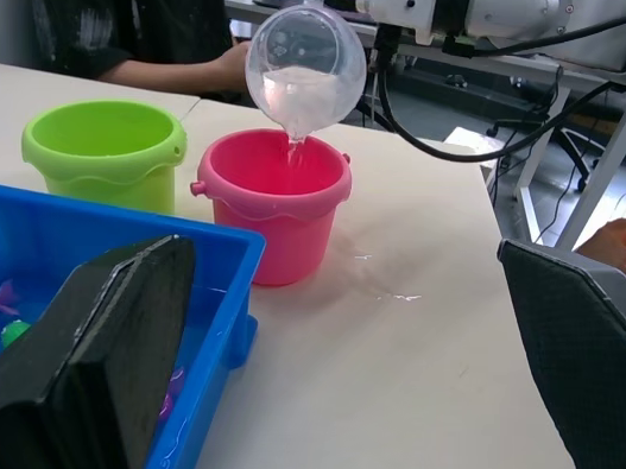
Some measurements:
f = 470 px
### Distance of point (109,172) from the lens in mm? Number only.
311

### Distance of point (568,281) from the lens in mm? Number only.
74

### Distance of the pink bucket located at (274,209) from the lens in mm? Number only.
305

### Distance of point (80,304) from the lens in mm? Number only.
66

